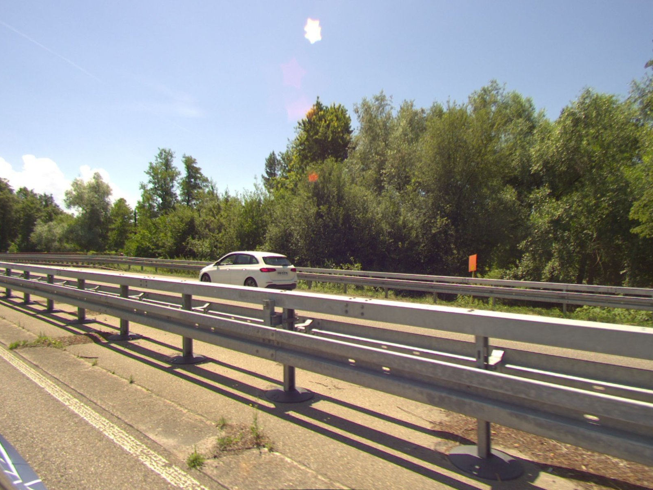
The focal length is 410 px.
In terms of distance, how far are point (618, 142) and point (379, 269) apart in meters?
13.6

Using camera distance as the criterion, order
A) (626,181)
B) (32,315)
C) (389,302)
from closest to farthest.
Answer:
(32,315) < (389,302) < (626,181)

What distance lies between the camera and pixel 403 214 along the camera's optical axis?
23.2m

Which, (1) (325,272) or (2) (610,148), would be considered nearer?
(1) (325,272)

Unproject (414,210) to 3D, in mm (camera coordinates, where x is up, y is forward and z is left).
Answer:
(1861, 22628, -4907)

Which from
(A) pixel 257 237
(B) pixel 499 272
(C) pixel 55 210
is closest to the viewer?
(A) pixel 257 237

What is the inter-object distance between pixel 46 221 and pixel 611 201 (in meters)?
88.0

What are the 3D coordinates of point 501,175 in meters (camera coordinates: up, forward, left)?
(3.81, 22.99, -9.88)

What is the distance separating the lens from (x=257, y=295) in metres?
13.6

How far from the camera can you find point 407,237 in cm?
2224

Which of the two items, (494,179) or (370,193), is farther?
(370,193)

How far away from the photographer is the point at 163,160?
6299 centimetres

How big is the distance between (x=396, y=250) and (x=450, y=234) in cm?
335

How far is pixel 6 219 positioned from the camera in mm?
78288

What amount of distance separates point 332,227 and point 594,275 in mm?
18413

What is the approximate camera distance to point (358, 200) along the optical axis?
22433 millimetres

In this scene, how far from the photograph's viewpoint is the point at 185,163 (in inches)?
2564

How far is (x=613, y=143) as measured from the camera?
20.7m

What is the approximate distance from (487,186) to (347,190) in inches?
317

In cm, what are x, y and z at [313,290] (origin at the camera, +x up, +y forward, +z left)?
(-129, 1199, 37)

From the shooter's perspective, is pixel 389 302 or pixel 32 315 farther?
pixel 389 302

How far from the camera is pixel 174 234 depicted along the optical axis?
31.4 metres

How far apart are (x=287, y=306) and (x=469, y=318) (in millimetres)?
5245
